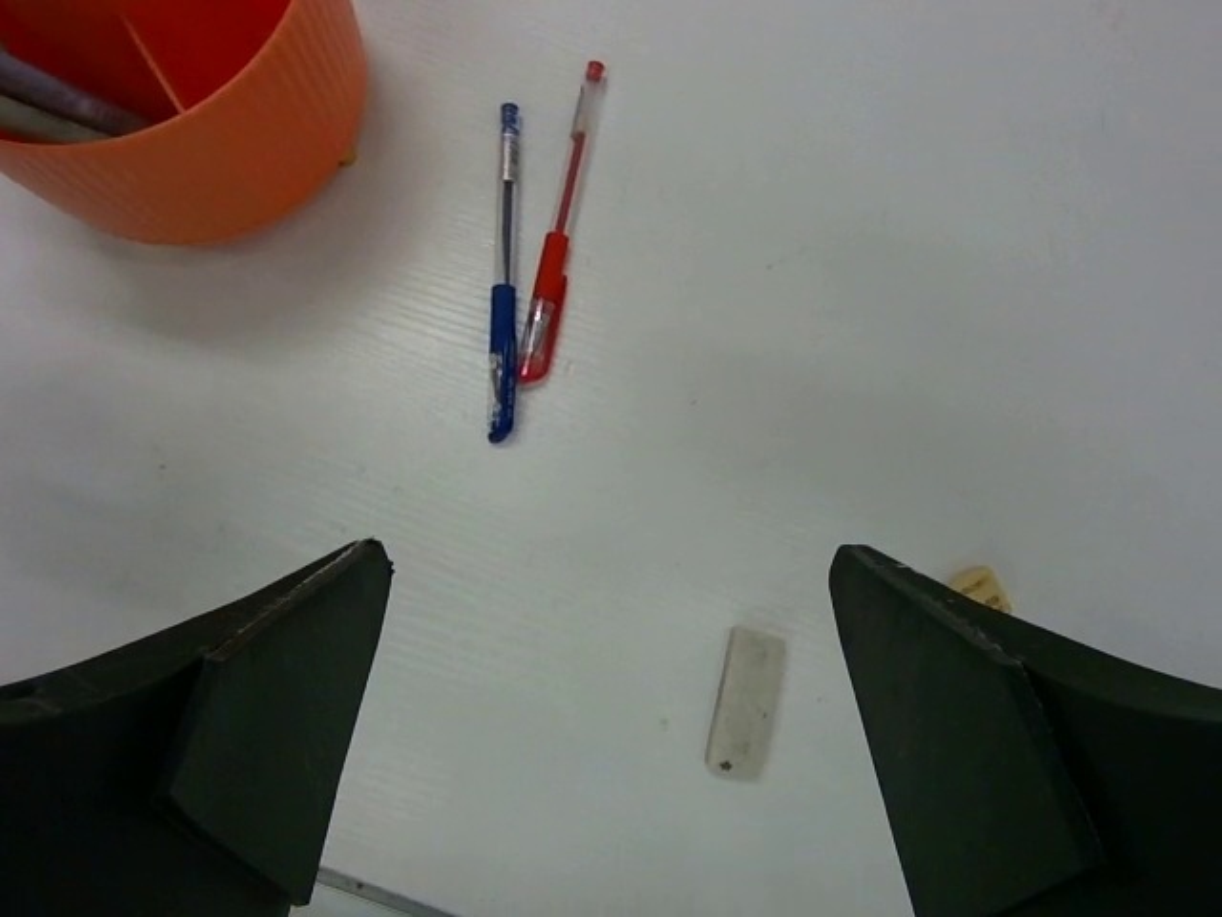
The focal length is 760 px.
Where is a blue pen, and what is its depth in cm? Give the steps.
Pixel: (503, 342)
Edges: (501, 442), (507, 104)
Span in pixels = sqrt((507 - 501)^2 + (442 - 104)^2) = 338 px
Real span ≈ 14.8 cm
Depth = focal length * real span / span in pixels = 760 * 14.8 / 338 = 33.3 cm
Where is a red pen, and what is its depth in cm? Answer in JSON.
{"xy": [545, 314], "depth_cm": 31.1}
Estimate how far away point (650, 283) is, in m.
0.321
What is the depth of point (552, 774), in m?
0.290
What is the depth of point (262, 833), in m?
0.098
